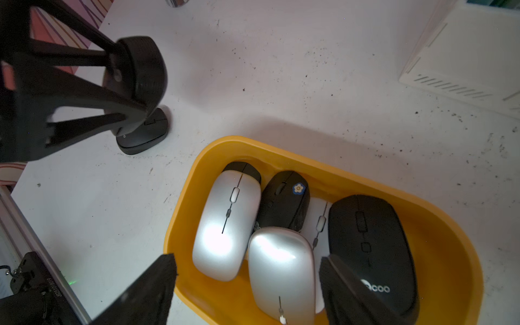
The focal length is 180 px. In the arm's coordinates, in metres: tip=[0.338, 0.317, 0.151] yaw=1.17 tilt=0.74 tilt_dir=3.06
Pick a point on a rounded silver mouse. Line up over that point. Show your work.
Rounded silver mouse: pixel (281, 267)
Where the gripper would land: (275, 242)
Error right in the picture: about 0.005 m
Error up in the picture: about -0.019 m
Picture right, in the arm's axes = (cos(yaw), sin(yaw)) = (cos(1.17), sin(1.17)) = (0.390, 0.921)
Picture up, in the arm's axes = (-sin(yaw), cos(yaw)) = (-0.921, 0.390)
Move = error right * picture right + error up * picture up = 0.005 * (0.390, 0.921) + (-0.019) * (-0.921, 0.390) = (0.019, -0.003) m
Target = tip + move = (0.338, 0.317) + (0.019, -0.003) = (0.357, 0.314) m
Length of the move = sqrt(0.019^2 + (-0.003)^2) = 0.019 m
Lined up already (within 0.02 m)? 0.019 < 0.02, so yes
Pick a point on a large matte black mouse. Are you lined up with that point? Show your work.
Large matte black mouse: pixel (371, 244)
Where the gripper would land: (275, 242)
Error right in the picture: about 0.078 m
Error up in the picture: about 0.001 m
Picture right, in the arm's axes = (cos(yaw), sin(yaw)) = (cos(1.17), sin(1.17)) = (0.390, 0.921)
Picture up, in the arm's axes = (-sin(yaw), cos(yaw)) = (-0.921, 0.390)
Move = error right * picture right + error up * picture up = 0.078 * (0.390, 0.921) + 0.001 * (-0.921, 0.390) = (0.029, 0.072) m
Target = tip + move = (0.338, 0.317) + (0.029, 0.072) = (0.367, 0.389) m
Length of the move = sqrt(0.029^2 + 0.072^2) = 0.078 m
Lined up (within 0.02 m)? 0.078 >= 0.02, so no
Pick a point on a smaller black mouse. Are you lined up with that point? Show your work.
Smaller black mouse: pixel (283, 202)
Where the gripper would land: (275, 242)
Error right in the picture: about 0.006 m
Error up in the picture: about 0.034 m
Picture right, in the arm's axes = (cos(yaw), sin(yaw)) = (cos(1.17), sin(1.17)) = (0.390, 0.921)
Picture up, in the arm's axes = (-sin(yaw), cos(yaw)) = (-0.921, 0.390)
Move = error right * picture right + error up * picture up = 0.006 * (0.390, 0.921) + 0.034 * (-0.921, 0.390) = (-0.029, 0.019) m
Target = tip + move = (0.338, 0.317) + (-0.029, 0.019) = (0.309, 0.336) m
Length of the move = sqrt((-0.029)^2 + 0.019^2) = 0.035 m
Lined up (within 0.02 m)? 0.035 >= 0.02, so no
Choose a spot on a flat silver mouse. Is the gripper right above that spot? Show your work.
Flat silver mouse: pixel (228, 225)
Where the gripper would land: (275, 242)
Error right in the picture: about -0.049 m
Error up in the picture: about 0.012 m
Picture right, in the arm's axes = (cos(yaw), sin(yaw)) = (cos(1.17), sin(1.17)) = (0.390, 0.921)
Picture up, in the arm's axes = (-sin(yaw), cos(yaw)) = (-0.921, 0.390)
Move = error right * picture right + error up * picture up = -0.049 * (0.390, 0.921) + 0.012 * (-0.921, 0.390) = (-0.030, -0.040) m
Target = tip + move = (0.338, 0.317) + (-0.030, -0.040) = (0.308, 0.277) m
Length of the move = sqrt((-0.030)^2 + (-0.040)^2) = 0.050 m
Lined up (within 0.02 m)? 0.050 >= 0.02, so no
